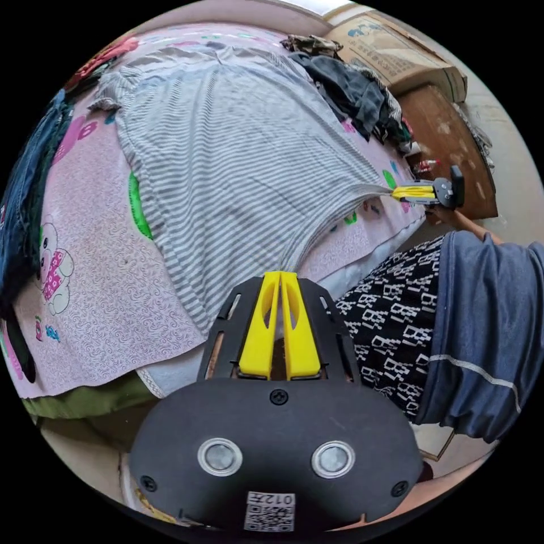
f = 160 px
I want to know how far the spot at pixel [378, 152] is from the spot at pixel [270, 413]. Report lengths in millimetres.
852mm

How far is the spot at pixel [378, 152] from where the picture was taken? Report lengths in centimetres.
47.2cm

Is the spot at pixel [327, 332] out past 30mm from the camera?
yes

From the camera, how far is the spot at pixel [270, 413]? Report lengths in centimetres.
4.2cm

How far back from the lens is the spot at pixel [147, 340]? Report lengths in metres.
0.147m

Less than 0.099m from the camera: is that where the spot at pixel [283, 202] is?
no

